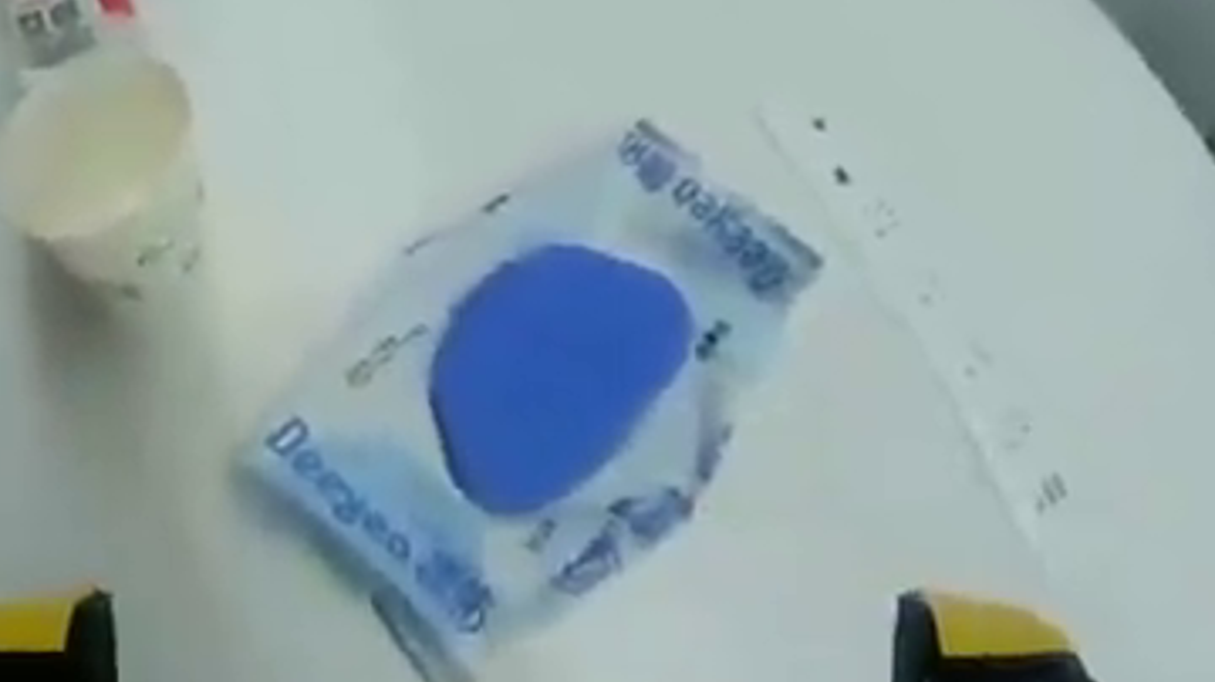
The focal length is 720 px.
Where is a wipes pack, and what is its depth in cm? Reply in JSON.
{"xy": [511, 423], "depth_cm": 24.0}
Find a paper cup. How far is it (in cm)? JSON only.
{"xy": [92, 156], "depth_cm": 19.1}
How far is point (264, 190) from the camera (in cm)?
28.7
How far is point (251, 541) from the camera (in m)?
0.222
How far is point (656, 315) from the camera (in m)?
0.266
